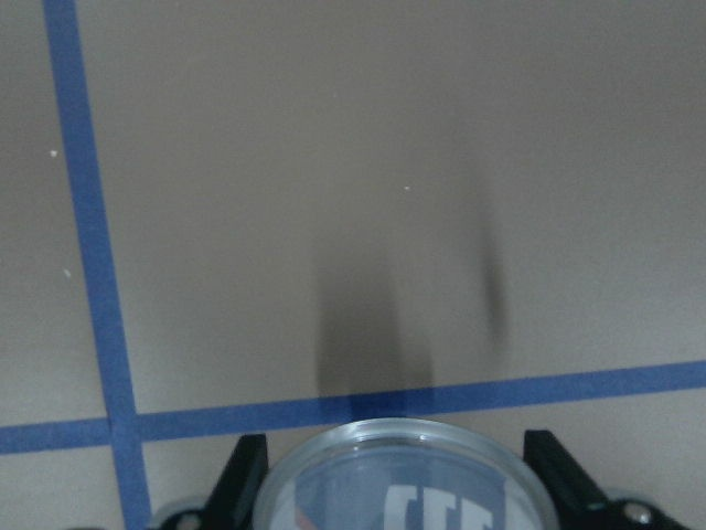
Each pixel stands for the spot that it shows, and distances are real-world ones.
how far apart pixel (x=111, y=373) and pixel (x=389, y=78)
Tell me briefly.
Somewhere around 13.4 cm.
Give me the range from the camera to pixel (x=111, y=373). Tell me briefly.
I'd say 17.2 cm.
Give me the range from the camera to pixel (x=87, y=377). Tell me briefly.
Pixel (x=87, y=377) sits about 17.2 cm away.
